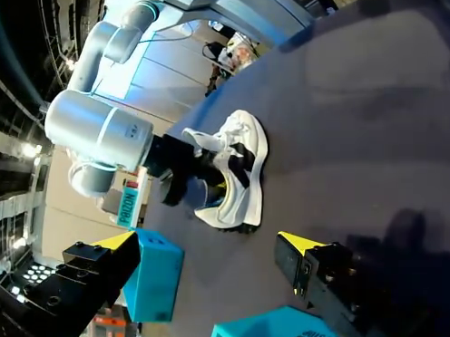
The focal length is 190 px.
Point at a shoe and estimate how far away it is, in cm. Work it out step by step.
Location: (239, 145)
Endpoints: (223, 126), (238, 226)
Size in the image = sqrt((238 - 223)**2 + (226 - 126)**2) = 101 px
True size ~ 20.8 cm
Depth = focal length * true size / size in the image = 190 * 20.8 / 101 = 39.1 cm
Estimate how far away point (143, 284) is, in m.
0.49
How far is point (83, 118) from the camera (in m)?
0.25
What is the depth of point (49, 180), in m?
1.83
